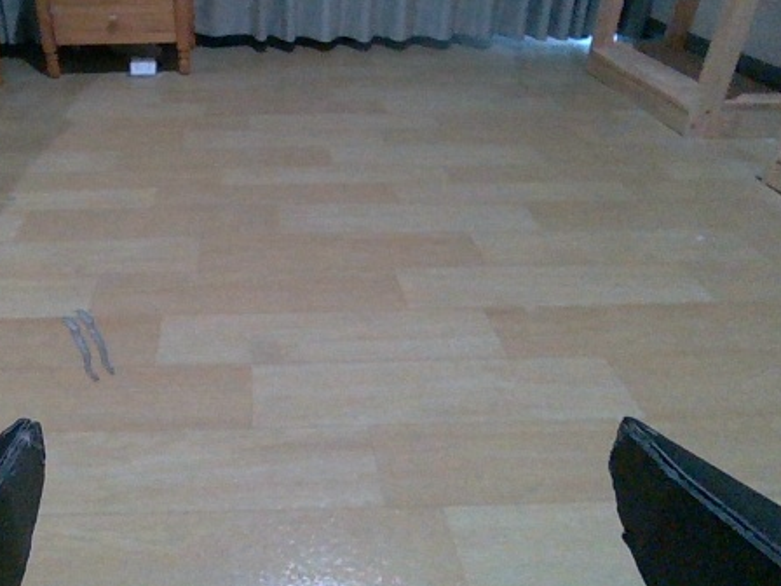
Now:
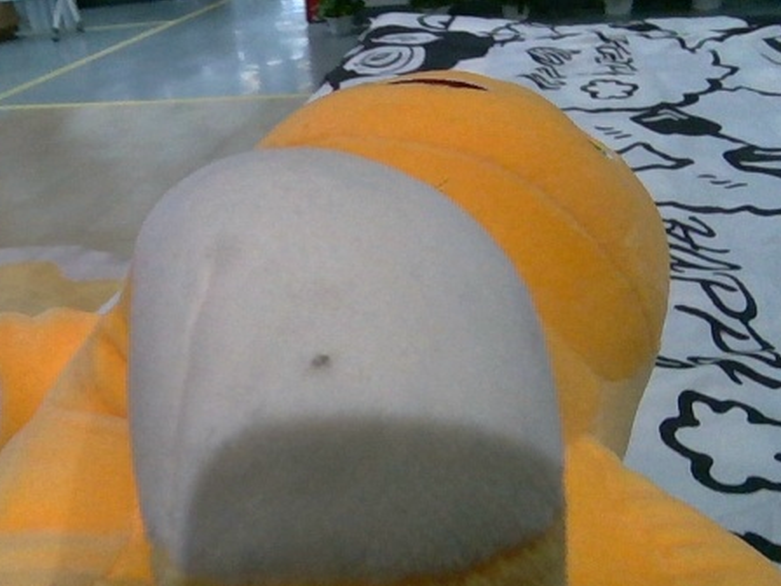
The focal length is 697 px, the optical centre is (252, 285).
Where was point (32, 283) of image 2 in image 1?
out of view
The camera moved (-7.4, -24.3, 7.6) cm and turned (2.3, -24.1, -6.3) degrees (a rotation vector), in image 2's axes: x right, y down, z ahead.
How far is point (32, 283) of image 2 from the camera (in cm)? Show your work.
Same point in image 1: out of view, so can't triangulate
Depth ≈ 172.2 cm
